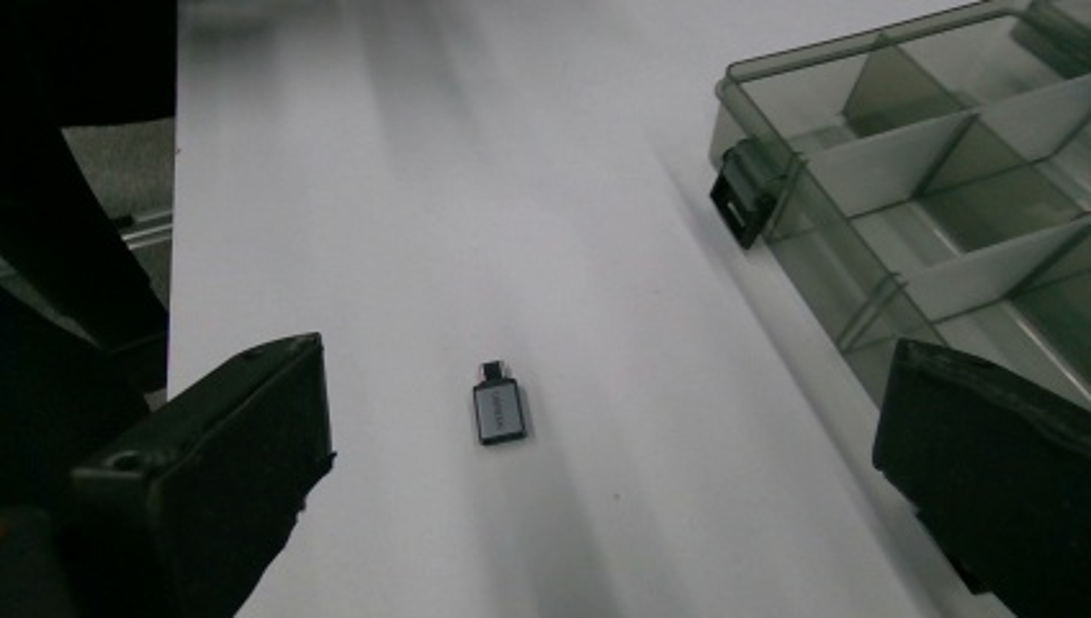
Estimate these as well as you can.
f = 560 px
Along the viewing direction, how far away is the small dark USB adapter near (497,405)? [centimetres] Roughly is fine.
17 cm
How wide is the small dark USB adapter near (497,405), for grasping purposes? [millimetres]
14 mm
